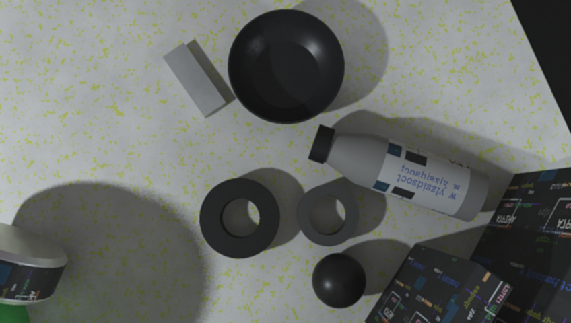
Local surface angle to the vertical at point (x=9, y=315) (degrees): 3
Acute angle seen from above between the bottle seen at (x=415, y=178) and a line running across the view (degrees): 19
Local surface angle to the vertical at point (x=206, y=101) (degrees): 90
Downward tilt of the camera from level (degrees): 85
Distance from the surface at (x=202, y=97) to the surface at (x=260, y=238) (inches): 5.0
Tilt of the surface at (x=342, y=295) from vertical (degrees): 67
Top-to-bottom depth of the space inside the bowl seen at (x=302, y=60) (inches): 1.1
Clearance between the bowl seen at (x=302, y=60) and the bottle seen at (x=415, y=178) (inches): 0.3
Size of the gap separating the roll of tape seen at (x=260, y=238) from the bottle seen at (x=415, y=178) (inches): 1.6
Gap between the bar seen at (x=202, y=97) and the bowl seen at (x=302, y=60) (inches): 0.6
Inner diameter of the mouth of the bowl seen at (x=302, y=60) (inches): 3.6
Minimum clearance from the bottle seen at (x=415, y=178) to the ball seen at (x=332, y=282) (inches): 2.2
